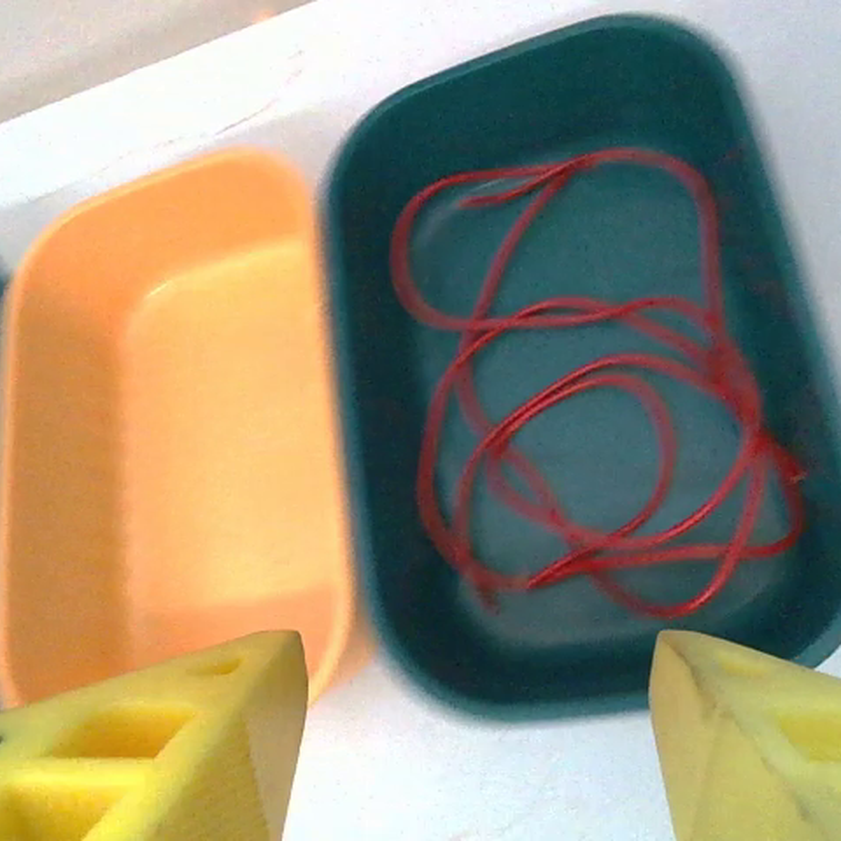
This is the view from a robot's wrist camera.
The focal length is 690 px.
Pushing the dark teal tray located at (603, 83) from its left side in the image, would it travel toward the edge or the middle of the photo?
Answer:
The edge.
Which way should the dark teal tray located at (603, 83) slide to reach the nearer side edge of the photo, right or left?
Answer:
Right.
Which side of the image, right or left, is nearer to the orange bin located at (170, 508)?
Answer:
Left.
